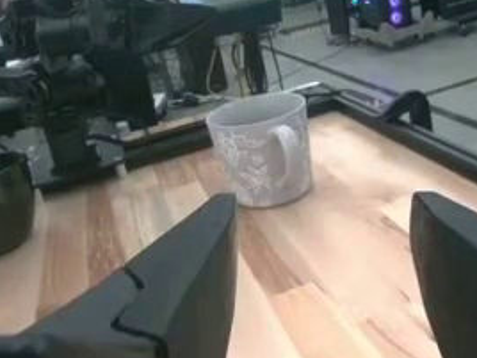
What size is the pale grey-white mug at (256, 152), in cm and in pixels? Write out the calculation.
Actual size ~ 9.0 cm
Edges: (220, 160), (309, 142)
Size in pixels = sqrt((309 - 220)**2 + (160 - 142)**2) = 91 px
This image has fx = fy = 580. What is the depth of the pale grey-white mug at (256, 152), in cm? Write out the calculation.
Distance = focal length * actual size / size in pixels = 580 * 9.0 / 91 = 57.4 cm
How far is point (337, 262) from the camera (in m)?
0.46
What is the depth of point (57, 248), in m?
0.58
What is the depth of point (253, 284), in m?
0.45
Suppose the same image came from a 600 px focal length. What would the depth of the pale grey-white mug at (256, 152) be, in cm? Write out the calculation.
Distance = focal length * actual size / size in pixels = 600 * 9.0 / 91 = 59.3 cm
